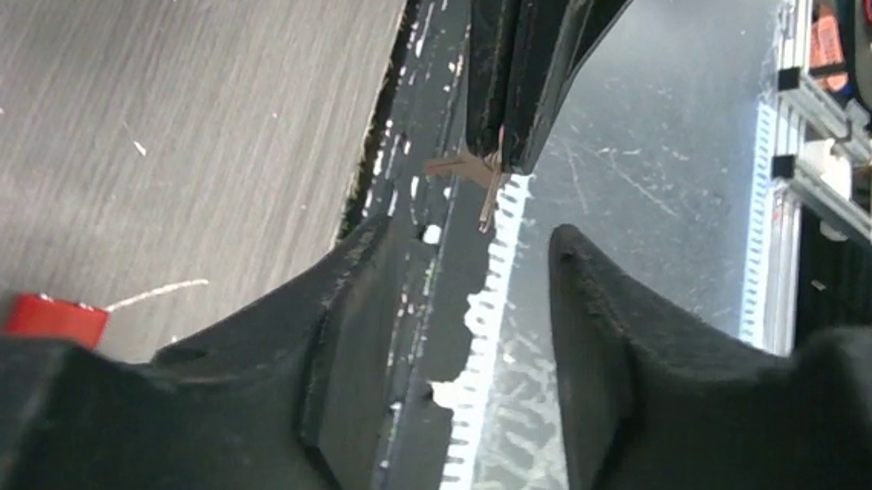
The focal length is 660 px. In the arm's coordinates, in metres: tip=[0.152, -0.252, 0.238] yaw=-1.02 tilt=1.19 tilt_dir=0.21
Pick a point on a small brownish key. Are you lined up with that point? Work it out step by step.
Small brownish key: at (479, 173)
Spot straight below the gripper: (170, 261)
Offset right in the image: about 0.003 m
Offset up in the image: about 0.014 m
Image right, in the arm's axes = (cos(yaw), sin(yaw)) = (cos(-1.02), sin(-1.02)) = (0.523, -0.852)
Image up, in the arm's axes = (-sin(yaw), cos(yaw)) = (0.852, 0.523)
Move = offset right * image right + offset up * image up = 0.003 * (0.523, -0.852) + 0.014 * (0.852, 0.523) = (0.013, 0.005) m
Target = tip + move = (0.152, -0.252) + (0.013, 0.005) = (0.165, -0.247) m
Length of the move = sqrt(0.013^2 + 0.005^2) = 0.014 m
Lined up (within 0.02 m)? 0.014 < 0.02, so yes
